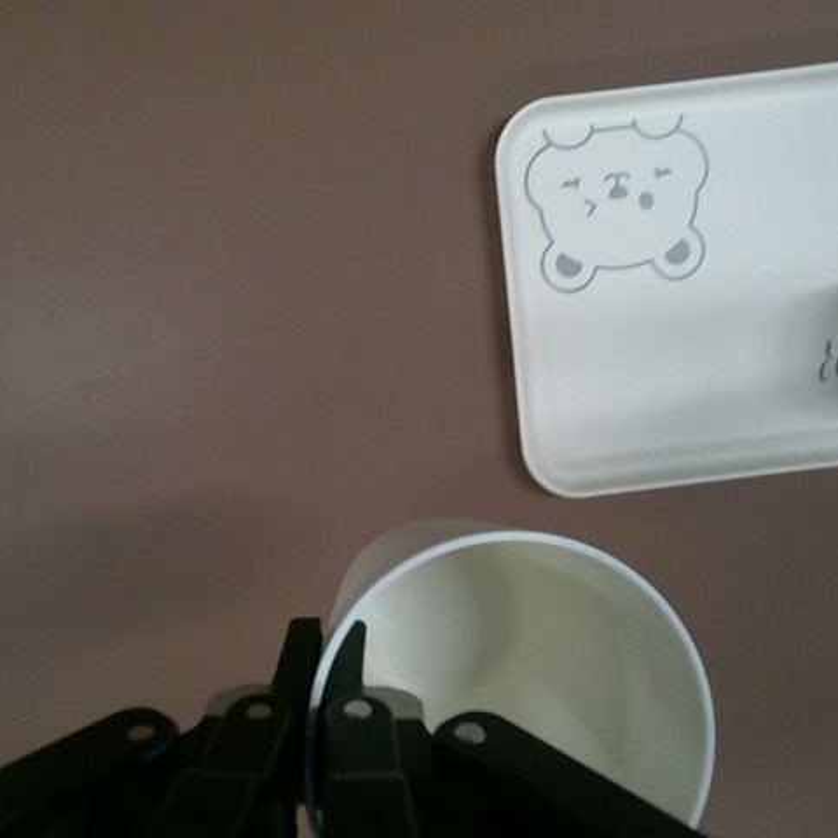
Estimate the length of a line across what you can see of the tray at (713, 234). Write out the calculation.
Physical size ~ 22.4 cm
Edge pixels: (700, 81), (748, 476)
Size in the image = sqrt((748 - 700)**2 + (476 - 81)**2) = 398 px
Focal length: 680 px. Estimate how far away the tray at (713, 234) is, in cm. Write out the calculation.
Depth = focal length * physical size / size in the image = 680 * 22.4 / 398 = 38.3 cm
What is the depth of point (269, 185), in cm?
37.8
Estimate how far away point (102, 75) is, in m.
0.370
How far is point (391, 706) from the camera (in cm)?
12.7
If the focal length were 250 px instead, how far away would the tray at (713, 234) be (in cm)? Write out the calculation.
Depth = focal length * physical size / size in the image = 250 * 22.4 / 398 = 14.1 cm
